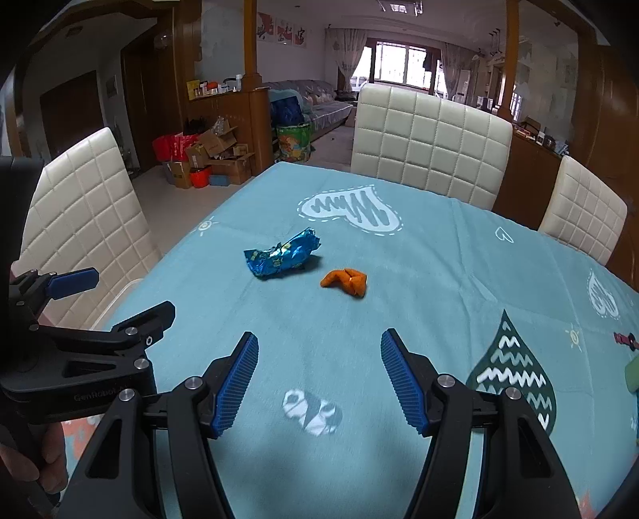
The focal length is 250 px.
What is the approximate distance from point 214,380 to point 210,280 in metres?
0.22

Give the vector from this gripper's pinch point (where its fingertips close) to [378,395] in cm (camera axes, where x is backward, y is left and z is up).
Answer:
(-5.6, -4.9, -6.9)

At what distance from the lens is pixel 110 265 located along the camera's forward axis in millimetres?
457

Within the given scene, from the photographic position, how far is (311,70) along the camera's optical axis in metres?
3.75

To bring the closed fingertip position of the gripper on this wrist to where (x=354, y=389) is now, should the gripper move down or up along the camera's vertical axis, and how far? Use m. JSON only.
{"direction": "down", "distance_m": 0.063}

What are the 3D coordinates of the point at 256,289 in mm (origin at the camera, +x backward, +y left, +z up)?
(-264, 70, -20)

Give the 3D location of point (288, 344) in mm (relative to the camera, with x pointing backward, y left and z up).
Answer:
(-219, 28, -68)

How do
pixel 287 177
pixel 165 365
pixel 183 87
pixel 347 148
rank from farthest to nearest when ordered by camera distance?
pixel 347 148 → pixel 183 87 → pixel 287 177 → pixel 165 365

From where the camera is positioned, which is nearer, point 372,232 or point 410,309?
point 410,309

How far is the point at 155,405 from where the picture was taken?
62mm

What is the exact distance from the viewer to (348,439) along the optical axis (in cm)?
15.9

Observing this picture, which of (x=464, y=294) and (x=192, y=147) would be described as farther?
(x=192, y=147)

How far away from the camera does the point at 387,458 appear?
0.15 meters

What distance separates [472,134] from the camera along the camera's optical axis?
1.399 feet

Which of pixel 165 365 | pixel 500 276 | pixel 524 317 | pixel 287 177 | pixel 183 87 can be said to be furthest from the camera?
pixel 183 87

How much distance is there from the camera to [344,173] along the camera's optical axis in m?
0.48

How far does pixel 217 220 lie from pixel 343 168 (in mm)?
2268

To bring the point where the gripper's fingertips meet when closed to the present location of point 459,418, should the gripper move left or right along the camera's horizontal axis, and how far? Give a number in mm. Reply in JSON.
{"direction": "right", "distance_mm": 41}

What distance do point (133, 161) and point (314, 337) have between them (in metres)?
4.02

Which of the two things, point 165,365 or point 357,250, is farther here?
point 357,250

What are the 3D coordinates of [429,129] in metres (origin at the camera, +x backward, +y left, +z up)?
(-0.467, -0.261, 0.336)

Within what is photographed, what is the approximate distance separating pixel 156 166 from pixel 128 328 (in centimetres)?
385.7

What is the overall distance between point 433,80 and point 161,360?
6.16 metres

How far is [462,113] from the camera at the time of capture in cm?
41.4

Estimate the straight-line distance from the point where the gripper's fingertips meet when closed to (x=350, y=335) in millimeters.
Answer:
105

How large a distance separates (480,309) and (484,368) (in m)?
0.08

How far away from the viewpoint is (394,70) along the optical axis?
398.0 cm
